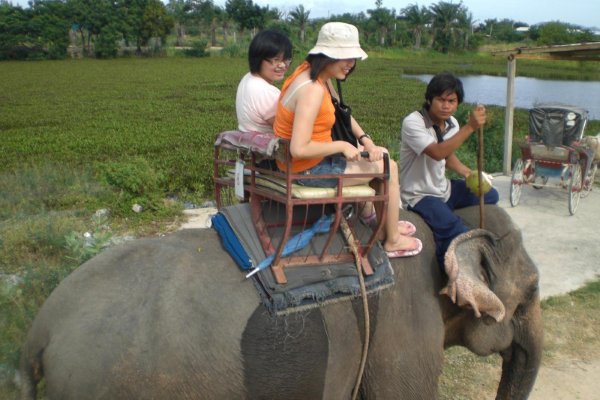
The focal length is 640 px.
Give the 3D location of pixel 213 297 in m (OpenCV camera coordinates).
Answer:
(-0.34, 0.38, 2.50)

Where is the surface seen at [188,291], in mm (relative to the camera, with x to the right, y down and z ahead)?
(-430, 353, 2475)

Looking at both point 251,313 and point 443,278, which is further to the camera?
point 443,278

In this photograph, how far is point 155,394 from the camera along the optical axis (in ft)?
7.50

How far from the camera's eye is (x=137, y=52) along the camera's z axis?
55781mm

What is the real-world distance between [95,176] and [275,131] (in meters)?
7.49

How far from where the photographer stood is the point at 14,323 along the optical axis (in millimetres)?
3805

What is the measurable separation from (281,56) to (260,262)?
1.37 meters

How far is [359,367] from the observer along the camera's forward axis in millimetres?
2770

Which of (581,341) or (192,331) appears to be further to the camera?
(581,341)

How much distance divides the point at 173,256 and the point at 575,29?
58.8 meters

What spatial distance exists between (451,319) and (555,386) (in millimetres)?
1633

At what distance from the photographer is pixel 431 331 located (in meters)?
2.97

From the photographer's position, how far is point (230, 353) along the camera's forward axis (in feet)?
7.95

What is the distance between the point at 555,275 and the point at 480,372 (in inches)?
87.5

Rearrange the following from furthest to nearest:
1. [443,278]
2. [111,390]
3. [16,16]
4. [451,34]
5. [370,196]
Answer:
[451,34] > [16,16] > [443,278] > [370,196] > [111,390]

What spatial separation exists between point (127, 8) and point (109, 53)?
7089 millimetres

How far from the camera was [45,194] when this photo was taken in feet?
29.0

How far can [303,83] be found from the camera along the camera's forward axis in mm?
2672

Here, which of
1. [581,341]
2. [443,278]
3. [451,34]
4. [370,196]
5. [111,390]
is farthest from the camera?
[451,34]

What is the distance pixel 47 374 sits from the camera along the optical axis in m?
2.34

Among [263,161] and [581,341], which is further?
[581,341]

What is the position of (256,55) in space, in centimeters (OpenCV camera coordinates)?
(-24, -79, 350)
